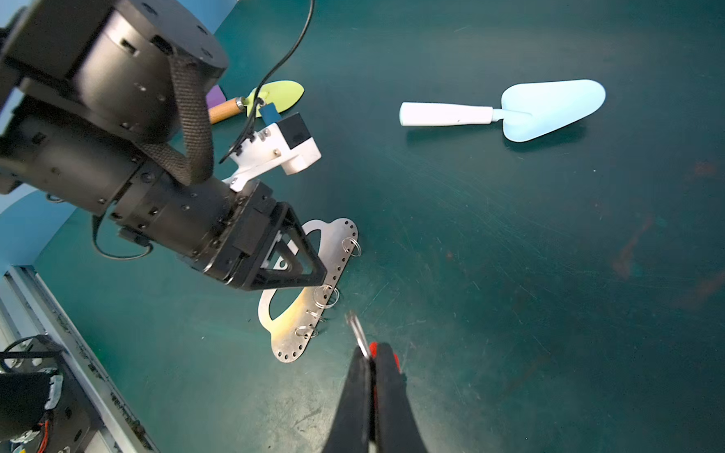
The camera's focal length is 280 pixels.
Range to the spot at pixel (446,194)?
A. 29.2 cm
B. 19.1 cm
A
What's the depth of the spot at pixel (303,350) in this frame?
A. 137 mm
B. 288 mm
B
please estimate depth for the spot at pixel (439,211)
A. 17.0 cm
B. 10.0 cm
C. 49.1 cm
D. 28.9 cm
D
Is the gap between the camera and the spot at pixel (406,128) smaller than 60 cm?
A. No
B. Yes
B
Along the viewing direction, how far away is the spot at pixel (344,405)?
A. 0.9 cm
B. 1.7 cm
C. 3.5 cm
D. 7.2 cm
D
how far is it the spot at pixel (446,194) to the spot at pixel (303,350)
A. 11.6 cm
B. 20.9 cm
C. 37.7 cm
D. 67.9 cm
B
